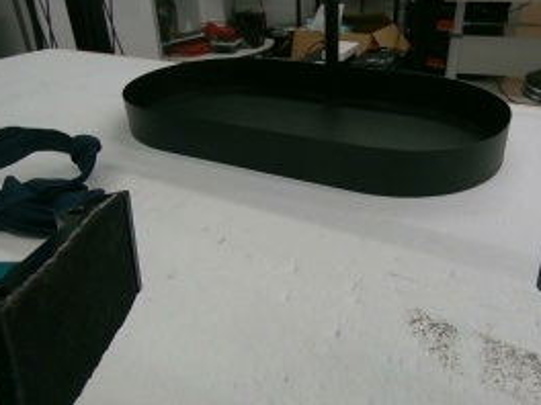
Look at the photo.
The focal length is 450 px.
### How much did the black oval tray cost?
I can't tell its price from a photo.

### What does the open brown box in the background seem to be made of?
Cardboard

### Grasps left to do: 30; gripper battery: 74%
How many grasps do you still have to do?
30 grasps

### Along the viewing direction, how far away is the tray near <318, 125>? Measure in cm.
approximately 35.4 centimeters

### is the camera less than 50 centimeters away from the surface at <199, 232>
yes

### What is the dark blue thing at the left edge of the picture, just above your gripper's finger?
a knotted piece of fabric

